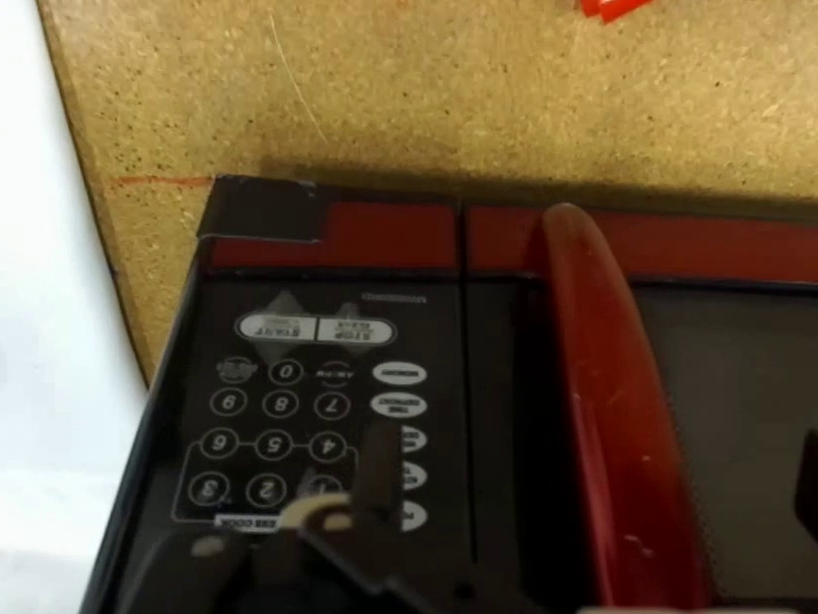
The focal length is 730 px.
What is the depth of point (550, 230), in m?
0.246
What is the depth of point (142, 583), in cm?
9.8
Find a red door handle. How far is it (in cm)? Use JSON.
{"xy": [628, 440], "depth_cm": 17.8}
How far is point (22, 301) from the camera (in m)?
0.368
